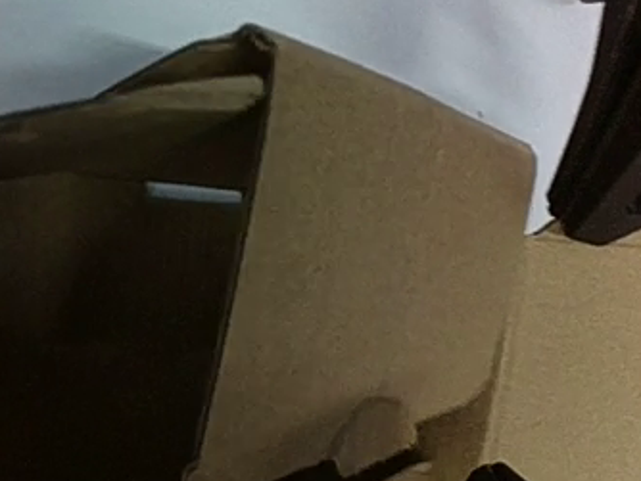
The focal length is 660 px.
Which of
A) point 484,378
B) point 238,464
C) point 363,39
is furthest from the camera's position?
point 363,39

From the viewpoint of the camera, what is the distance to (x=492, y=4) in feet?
0.963

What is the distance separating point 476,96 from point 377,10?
8.7 centimetres

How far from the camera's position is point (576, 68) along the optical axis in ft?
1.390

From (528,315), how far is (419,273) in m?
0.055

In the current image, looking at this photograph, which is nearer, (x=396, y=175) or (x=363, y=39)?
(x=396, y=175)

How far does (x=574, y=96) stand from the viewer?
1.386ft

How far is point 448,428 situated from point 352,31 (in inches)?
4.71

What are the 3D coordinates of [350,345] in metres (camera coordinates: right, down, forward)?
(0.005, 0.017, 0.104)

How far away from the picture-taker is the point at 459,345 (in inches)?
5.36

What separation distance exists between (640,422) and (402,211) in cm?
12.1

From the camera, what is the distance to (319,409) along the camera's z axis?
0.102 m

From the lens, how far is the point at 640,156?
0.119m

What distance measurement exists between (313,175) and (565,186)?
8.1 cm

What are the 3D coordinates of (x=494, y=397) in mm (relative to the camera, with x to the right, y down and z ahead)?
(43, 39, 156)

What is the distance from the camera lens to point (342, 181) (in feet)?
0.305

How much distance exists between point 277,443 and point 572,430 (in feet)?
0.341

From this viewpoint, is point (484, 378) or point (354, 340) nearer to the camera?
point (354, 340)

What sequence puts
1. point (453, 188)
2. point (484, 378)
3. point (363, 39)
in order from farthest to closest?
point (363, 39)
point (484, 378)
point (453, 188)

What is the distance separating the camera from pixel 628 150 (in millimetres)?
122

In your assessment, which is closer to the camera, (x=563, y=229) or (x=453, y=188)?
(x=453, y=188)

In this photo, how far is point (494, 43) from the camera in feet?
0.965

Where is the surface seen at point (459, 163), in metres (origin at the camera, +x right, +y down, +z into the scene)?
(0.026, -0.014, 0.119)
